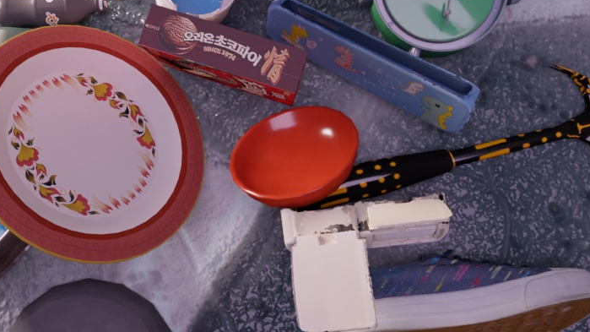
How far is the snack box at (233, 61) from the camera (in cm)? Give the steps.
Edges: (142, 29), (301, 78)
True size ≈ 14.9 cm
Size in the image = √((301 - 142)² + (78 - 29)²) = 166 px
Focal length ≈ 770 px
Depth = focal length · true size / size in the image = 770 · 14.9 / 166 = 69.1 cm
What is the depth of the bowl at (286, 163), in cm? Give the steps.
Edges: (230, 157), (356, 157)
True size ≈ 11.6 cm
Size in the image = 356 - 230 = 126 px
Depth = focal length · true size / size in the image = 770 · 11.6 / 126 = 70.9 cm
